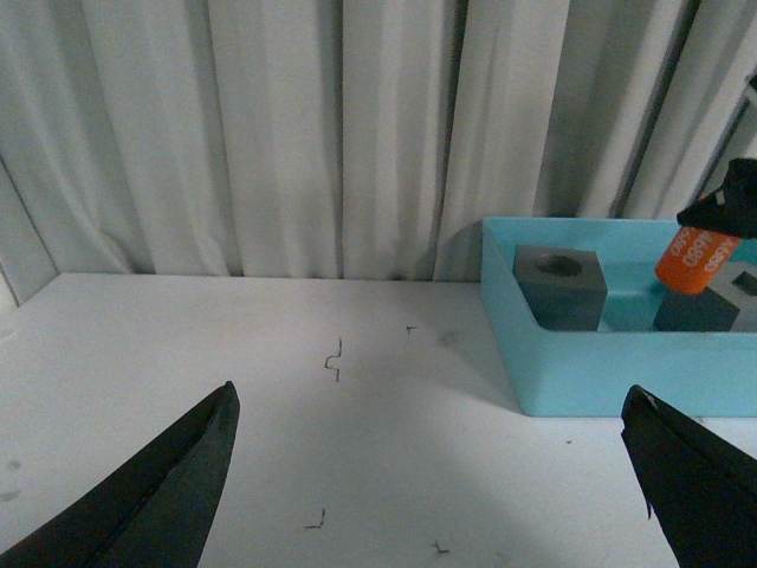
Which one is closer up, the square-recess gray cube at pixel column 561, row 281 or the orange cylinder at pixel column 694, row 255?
the orange cylinder
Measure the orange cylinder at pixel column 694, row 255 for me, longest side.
about 5.6 centimetres
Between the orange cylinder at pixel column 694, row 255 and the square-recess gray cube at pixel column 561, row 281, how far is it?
about 12.7 centimetres
